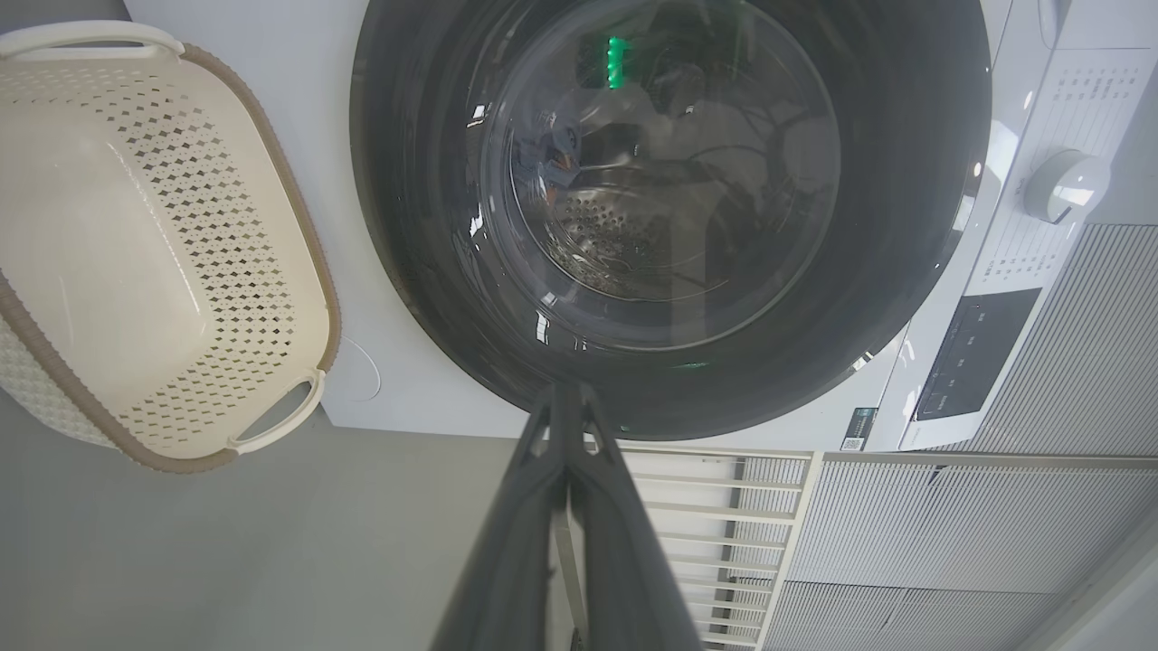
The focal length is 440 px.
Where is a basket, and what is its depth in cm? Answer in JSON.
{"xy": [153, 182], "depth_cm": 38.1}
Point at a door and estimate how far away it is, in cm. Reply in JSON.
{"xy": [408, 227], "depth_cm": 36.7}
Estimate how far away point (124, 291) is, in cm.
37.1
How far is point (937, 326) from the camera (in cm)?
38.0
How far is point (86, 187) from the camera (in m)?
0.341
